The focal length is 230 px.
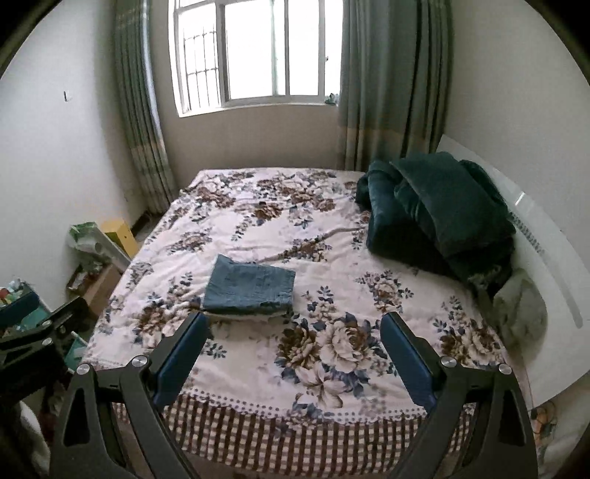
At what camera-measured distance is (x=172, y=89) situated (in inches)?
60.37

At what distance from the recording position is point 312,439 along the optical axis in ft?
1.656

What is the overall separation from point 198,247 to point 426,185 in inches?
48.73

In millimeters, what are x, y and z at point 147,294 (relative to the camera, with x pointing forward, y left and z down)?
(900, 689, 211)

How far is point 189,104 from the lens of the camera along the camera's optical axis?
1807 millimetres

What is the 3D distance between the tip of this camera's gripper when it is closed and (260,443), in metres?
0.658

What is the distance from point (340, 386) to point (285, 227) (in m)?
0.859

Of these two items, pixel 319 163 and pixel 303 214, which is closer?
pixel 303 214

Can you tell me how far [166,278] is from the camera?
97.6cm

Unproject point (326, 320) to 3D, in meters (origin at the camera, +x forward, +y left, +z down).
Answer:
(0.838, -0.126, 0.270)

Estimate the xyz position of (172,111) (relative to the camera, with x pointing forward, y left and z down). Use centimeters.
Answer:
(168.2, 118.8, -135.8)

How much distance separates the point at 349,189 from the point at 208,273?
3.694 feet

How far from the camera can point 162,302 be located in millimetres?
868

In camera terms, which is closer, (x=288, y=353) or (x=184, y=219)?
(x=288, y=353)

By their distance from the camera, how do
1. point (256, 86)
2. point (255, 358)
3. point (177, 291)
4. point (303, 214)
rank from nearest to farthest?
1. point (255, 358)
2. point (177, 291)
3. point (303, 214)
4. point (256, 86)

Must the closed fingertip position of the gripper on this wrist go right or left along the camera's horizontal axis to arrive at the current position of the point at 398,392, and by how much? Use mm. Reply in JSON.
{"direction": "right", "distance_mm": 358}

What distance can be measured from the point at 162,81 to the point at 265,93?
3.475 feet

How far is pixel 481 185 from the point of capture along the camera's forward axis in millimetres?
961

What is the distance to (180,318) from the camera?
811 mm

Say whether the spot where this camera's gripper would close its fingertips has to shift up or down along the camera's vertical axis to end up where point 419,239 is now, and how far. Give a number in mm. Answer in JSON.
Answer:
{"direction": "up", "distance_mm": 84}

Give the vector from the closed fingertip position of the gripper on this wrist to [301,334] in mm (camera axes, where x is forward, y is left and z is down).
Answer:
(663, -27, 273)

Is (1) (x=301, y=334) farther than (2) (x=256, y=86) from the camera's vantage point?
No

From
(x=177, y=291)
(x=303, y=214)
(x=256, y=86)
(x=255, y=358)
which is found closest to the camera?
(x=255, y=358)

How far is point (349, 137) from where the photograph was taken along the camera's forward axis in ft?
5.603

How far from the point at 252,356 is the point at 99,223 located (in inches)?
78.83

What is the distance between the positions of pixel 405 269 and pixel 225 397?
95.5cm

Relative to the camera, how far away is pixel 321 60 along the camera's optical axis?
1464 mm
